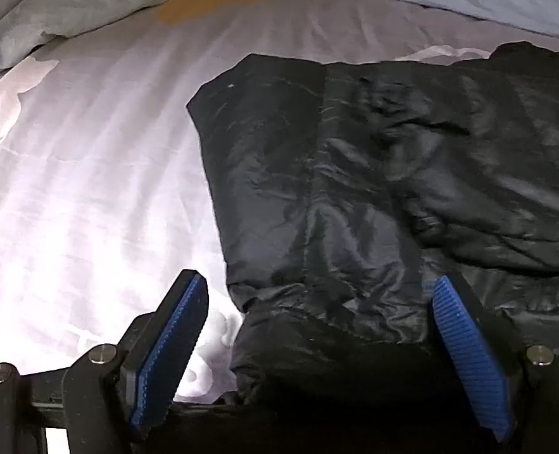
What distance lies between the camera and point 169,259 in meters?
0.182

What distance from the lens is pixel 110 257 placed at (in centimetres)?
18.2

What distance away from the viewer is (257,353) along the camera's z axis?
12.0 cm

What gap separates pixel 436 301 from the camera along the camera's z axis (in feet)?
0.359

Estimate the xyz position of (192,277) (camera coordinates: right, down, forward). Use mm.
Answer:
(-25, 15, 111)

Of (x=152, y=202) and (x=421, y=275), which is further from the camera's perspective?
(x=152, y=202)

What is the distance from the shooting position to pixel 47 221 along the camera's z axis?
0.637ft

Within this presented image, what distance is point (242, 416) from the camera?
0.107m

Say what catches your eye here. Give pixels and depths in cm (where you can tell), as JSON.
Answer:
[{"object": "pale bed sheet", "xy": [35, 194], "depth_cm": 20.5}, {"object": "black quilted puffer jacket", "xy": [509, 182]}]

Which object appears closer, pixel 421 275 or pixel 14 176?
pixel 421 275

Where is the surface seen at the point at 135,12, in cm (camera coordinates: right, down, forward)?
(-16.5, -22.9, 36.1)

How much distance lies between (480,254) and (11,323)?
213 mm

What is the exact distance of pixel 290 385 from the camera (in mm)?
110

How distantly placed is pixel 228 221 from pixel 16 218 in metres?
0.145

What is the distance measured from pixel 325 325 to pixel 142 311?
8.8cm

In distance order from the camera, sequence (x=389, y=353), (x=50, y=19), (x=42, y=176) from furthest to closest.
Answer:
(x=50, y=19) > (x=42, y=176) > (x=389, y=353)

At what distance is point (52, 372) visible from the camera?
0.257ft

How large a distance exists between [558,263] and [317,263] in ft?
0.301
